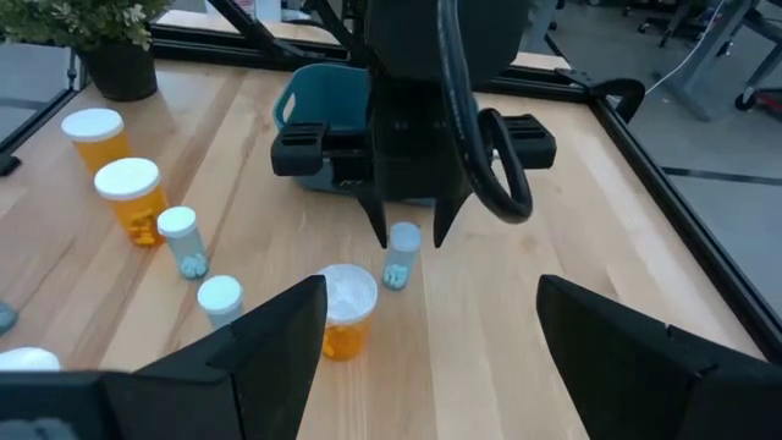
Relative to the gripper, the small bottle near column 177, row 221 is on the left.
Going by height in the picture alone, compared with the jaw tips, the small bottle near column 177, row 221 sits higher.
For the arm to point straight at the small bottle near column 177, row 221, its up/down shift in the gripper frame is 46 mm down.
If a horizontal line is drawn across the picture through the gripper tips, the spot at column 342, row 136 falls above it.
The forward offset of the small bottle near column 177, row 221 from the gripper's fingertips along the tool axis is 174 mm.
